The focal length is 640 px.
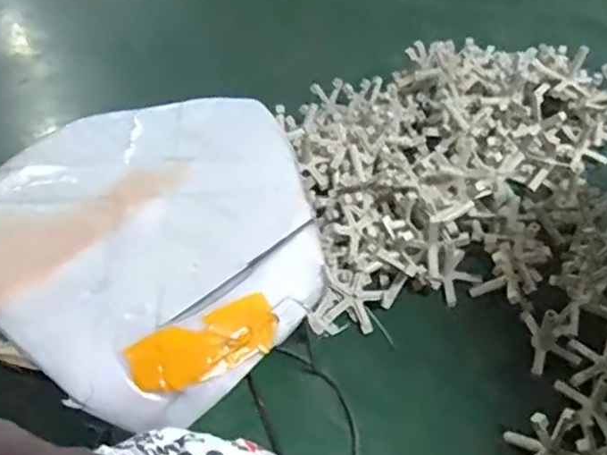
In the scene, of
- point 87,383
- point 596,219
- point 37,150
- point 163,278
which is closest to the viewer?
point 87,383

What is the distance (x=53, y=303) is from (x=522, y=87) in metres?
1.002

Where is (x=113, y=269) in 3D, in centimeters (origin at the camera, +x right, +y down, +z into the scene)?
(-14.5, 3.2, 49.8)

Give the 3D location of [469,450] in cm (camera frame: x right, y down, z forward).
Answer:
(22.8, 30.3, 85.3)

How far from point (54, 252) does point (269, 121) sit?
0.218 metres

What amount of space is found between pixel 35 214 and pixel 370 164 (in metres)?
0.644

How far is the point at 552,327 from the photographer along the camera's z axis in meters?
0.897

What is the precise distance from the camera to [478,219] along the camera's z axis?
41.06 inches

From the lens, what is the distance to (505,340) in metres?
0.930

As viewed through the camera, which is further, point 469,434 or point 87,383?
point 469,434

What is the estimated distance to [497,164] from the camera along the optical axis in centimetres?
107.7

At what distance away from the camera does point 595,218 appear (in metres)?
1.011

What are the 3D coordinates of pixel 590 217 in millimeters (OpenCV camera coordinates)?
(458, -16, 1014)

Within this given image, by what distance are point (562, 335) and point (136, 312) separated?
2.142 ft

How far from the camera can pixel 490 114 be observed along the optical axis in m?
1.163

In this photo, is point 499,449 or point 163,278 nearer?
point 163,278

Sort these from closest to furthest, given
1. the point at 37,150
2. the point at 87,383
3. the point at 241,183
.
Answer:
the point at 87,383, the point at 241,183, the point at 37,150

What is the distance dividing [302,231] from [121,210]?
6.00 inches

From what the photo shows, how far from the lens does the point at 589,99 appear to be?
1.183m

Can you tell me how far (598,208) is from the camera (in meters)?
1.014

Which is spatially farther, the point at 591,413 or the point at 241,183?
the point at 591,413

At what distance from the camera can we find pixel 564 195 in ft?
3.386

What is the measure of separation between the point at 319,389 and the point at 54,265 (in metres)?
0.487
